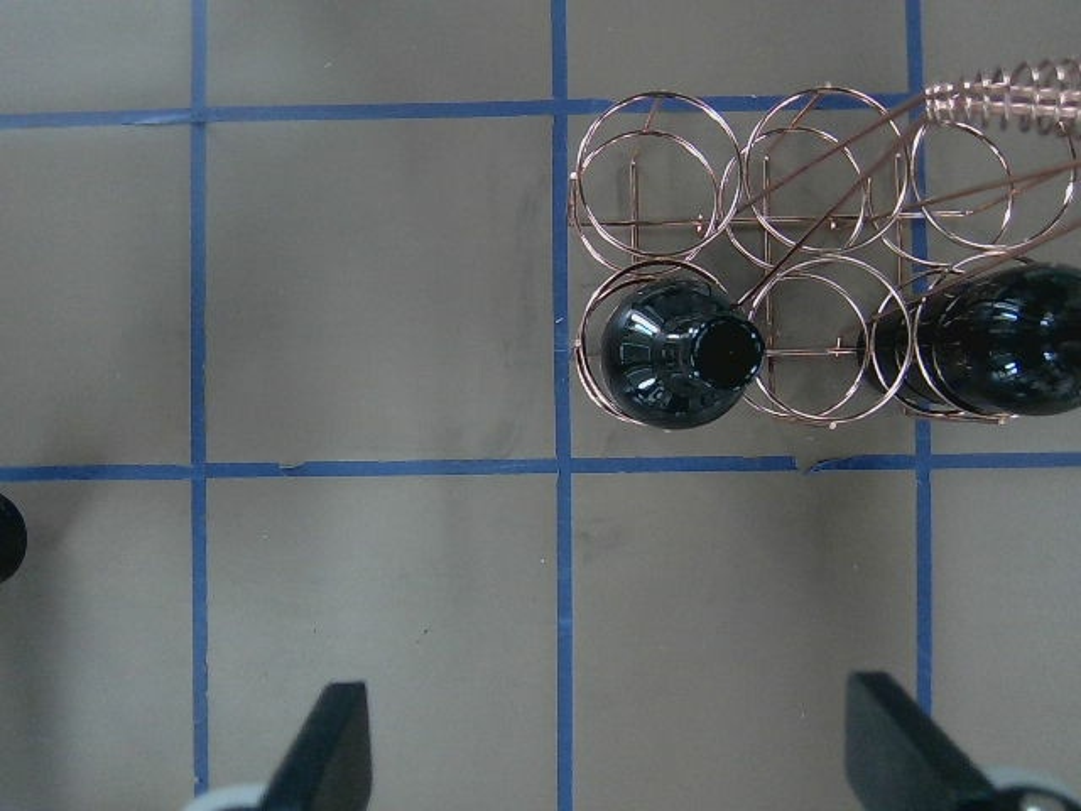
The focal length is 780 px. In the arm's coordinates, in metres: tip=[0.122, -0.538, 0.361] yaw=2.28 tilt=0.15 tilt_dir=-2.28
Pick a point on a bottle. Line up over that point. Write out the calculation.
Bottle: at (681, 353)
Going straight down, the gripper lands at: (577, 522)
Offset right in the image ≈ 0.036 m
Offset up in the image ≈ 0.083 m
Image right, in the arm's axes = (cos(yaw), sin(yaw)) = (cos(2.28), sin(2.28)) = (-0.651, 0.759)
Image up, in the arm's axes = (-sin(yaw), cos(yaw)) = (-0.759, -0.651)
Move = offset right × image right + offset up × image up = 0.036 × (-0.651, 0.759) + 0.083 × (-0.759, -0.651) = (-0.086, -0.027) m
Goal = tip + move = (0.122, -0.538) + (-0.086, -0.027) = (0.036, -0.565) m
Distance to move = √((-0.086)² + (-0.027)²) = 0.090 m
Lined up already (within 0.02 m)? 0.090 ≥ 0.02, so no
